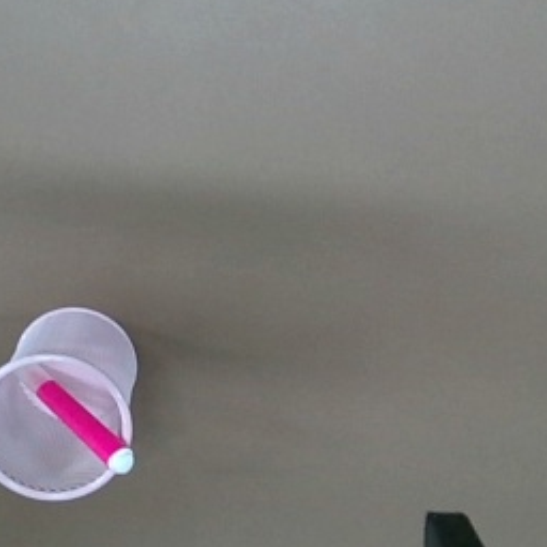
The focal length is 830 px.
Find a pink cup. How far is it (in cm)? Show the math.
Position in the image: (16, 454)
Endpoints: (49, 501), (58, 311)
Size in the image = √((58 − 49)² + (501 − 311)²) = 190 px
Actual size ≈ 12.2 cm
Depth = focal length × actual size ÷ size in the image = 830 × 12.2 ÷ 190 = 53.3 cm
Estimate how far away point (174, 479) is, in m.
0.586
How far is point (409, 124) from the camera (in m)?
0.536
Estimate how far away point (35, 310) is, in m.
0.555
